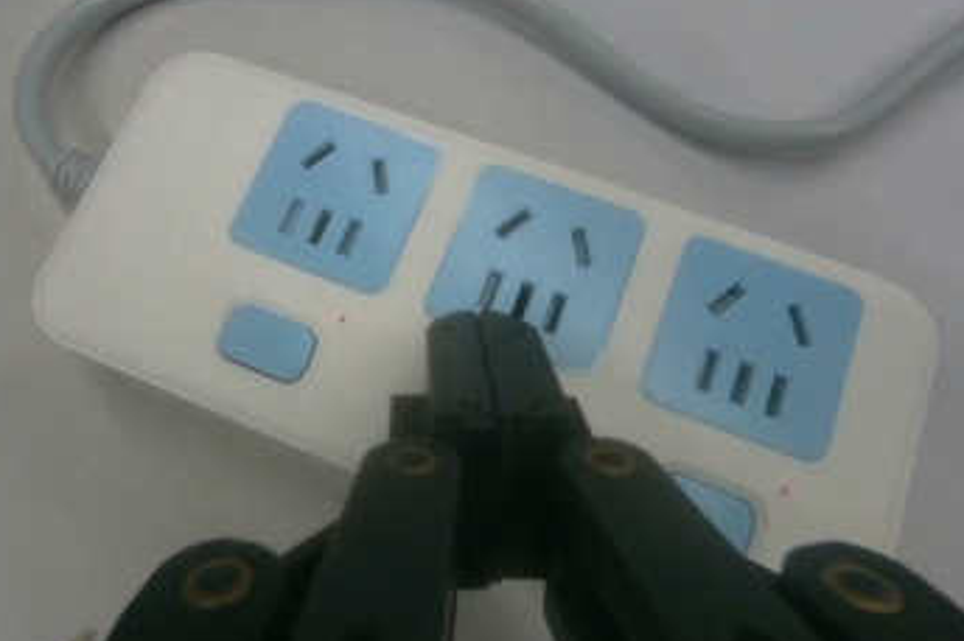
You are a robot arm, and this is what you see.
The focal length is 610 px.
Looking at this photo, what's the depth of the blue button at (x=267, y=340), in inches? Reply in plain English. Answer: Relative to the camera, the blue button at (x=267, y=340) sits at a depth of 4.6 inches.
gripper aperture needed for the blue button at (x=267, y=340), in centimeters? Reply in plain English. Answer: Side to side, the width of the blue button at (x=267, y=340) is about 1.2 centimeters.
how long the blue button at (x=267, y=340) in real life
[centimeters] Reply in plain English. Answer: A ruler laid along the blue button at (x=267, y=340) would read about 1.8 centimeters.
